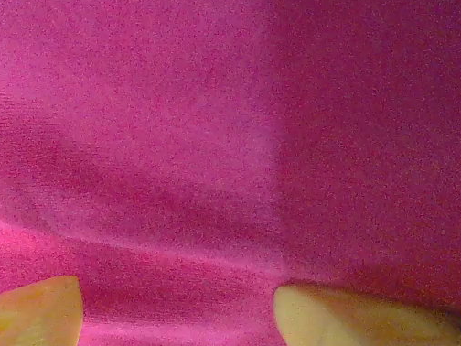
- Wrist image vertical direction from the gripper axis for the red cloth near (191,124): up
